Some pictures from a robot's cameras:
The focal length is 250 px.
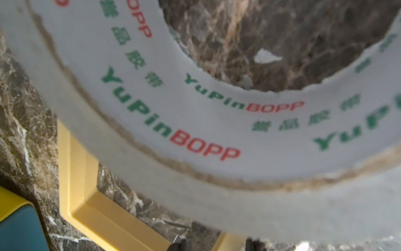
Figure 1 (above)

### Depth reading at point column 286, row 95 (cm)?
7.7 cm.

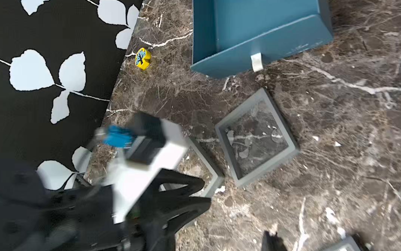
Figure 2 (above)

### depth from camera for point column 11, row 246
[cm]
16.7 cm.

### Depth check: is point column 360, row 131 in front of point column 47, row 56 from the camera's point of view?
Yes.

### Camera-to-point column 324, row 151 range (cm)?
33.6 cm.

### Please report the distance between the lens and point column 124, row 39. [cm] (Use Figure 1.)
6.7 cm.

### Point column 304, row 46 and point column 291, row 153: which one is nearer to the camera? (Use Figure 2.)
Point column 304, row 46.

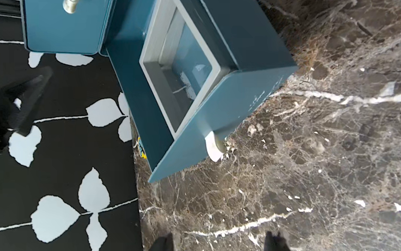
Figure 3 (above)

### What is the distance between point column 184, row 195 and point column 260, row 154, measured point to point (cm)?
22.3 cm.

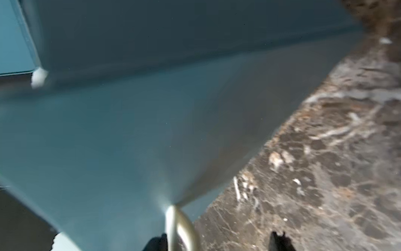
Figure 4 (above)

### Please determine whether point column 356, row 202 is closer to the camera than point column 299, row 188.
Yes.

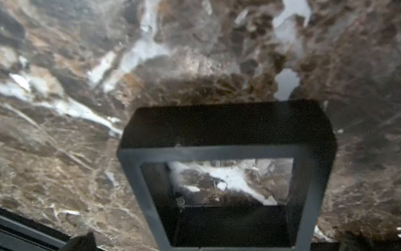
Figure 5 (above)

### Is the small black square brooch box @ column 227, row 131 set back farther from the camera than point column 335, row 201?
No.

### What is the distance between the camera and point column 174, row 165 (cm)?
11.7 cm.

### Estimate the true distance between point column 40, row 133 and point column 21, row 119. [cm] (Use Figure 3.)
41.6 cm.

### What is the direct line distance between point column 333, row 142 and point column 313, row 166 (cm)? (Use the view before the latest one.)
2.3 cm.

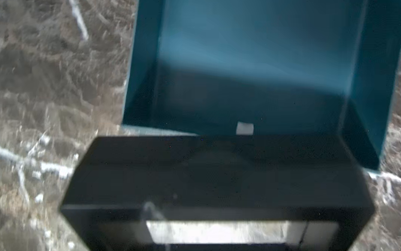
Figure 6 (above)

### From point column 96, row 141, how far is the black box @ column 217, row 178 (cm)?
3.5 cm.

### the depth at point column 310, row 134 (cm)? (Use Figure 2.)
35.3 cm.

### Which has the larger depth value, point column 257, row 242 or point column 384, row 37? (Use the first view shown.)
Point column 257, row 242.

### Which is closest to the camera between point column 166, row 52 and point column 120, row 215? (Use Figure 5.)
Point column 166, row 52.

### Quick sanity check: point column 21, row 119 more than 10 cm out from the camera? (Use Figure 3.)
Yes.

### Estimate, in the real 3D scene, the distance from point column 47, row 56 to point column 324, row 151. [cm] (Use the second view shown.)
68.9 cm.

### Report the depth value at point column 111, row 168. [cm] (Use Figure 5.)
12.2 cm.

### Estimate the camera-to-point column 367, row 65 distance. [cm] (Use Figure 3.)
19.3 cm.

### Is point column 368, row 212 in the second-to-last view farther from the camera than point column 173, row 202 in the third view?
No.

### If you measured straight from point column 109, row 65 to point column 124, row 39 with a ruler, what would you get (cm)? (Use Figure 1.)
1.0 cm.

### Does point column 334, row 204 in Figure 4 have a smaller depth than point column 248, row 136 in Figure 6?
No.

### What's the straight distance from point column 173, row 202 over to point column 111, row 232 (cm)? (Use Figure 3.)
29.2 cm.

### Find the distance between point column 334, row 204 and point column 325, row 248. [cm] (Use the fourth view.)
3.1 cm.

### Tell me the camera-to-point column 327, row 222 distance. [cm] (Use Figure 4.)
15.5 cm.

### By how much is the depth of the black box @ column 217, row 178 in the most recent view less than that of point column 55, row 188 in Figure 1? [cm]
12.7 cm.

